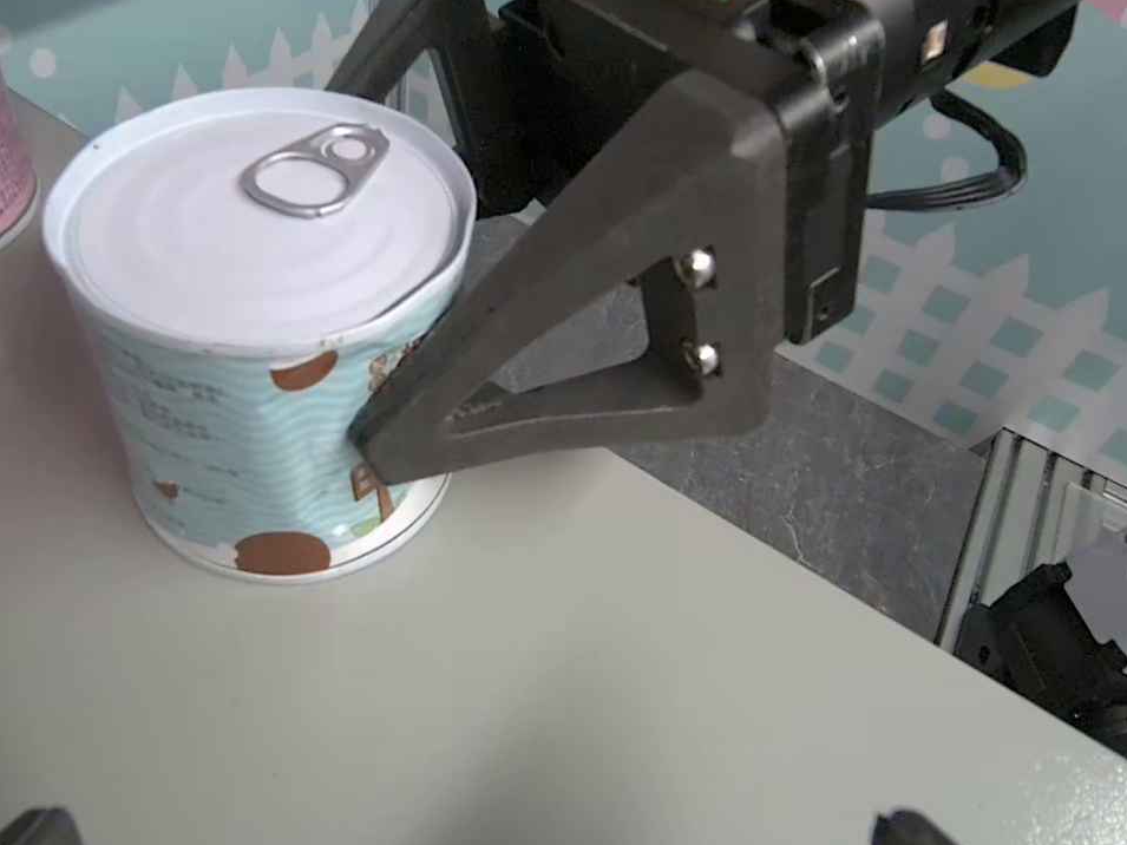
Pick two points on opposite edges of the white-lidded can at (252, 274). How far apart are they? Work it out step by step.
Real size ≈ 9.4 cm
Endpoints: (221, 570), (273, 89)
Size in the image = √((273 − 221)² + (570 − 89)²) = 484 px
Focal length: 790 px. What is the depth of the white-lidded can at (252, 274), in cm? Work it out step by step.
Depth = focal length × real size ÷ size in the image = 790 × 9.4 ÷ 484 = 15.3 cm
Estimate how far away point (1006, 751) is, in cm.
15.4
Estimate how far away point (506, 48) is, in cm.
19.6
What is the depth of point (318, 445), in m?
0.140
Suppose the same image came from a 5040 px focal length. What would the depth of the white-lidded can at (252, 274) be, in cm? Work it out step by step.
Depth = focal length × real size ÷ size in the image = 5040 × 9.4 ÷ 484 = 97.9 cm
